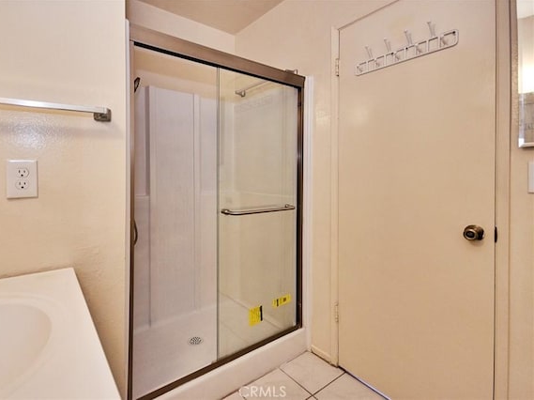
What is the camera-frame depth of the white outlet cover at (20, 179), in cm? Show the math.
Opposite edges: (22, 159), (22, 198)
Actual size across the view ≈ 12.6 cm
Apparent size = 198 - 159 = 39 px
Focal length ≈ 270 px
Depth = focal length × actual size / apparent size = 270 × 12.6 / 39 = 87.2 cm
